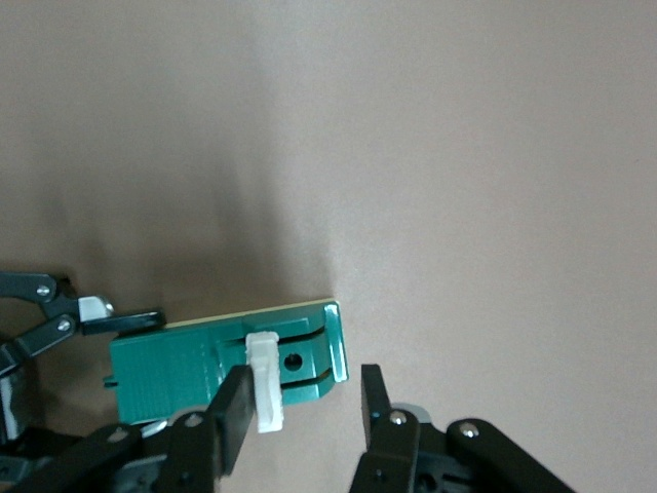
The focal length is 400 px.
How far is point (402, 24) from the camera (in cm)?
24.8
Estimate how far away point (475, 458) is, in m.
0.097
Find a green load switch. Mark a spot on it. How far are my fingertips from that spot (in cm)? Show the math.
Where the fingertips would meet: at (305, 392), depth ≈ 16.4 cm
Green load switch: at (171, 369), depth ≈ 20.0 cm
Forward = object depth - fingertip depth = 20.0 - 16.4 = 3.6 cm
Right of the fingertips ≈ -7.0 cm
Down from the fingertips ≈ 0.2 cm
Distance = sqrt(forward^2 + right^2 + down^2) = sqrt(3.6^2 + (-7.0)^2 + 0.2^2) = 7.9 cm
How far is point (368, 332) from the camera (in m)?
0.245
